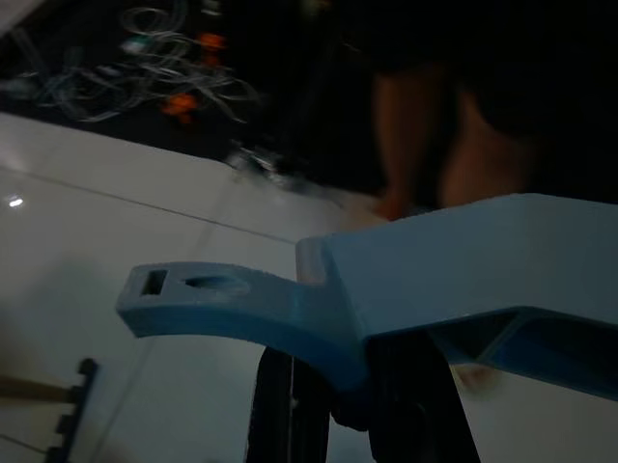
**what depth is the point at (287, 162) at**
97.0 centimeters

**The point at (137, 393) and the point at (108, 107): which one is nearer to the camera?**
The point at (137, 393)

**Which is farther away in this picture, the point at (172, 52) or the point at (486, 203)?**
The point at (172, 52)

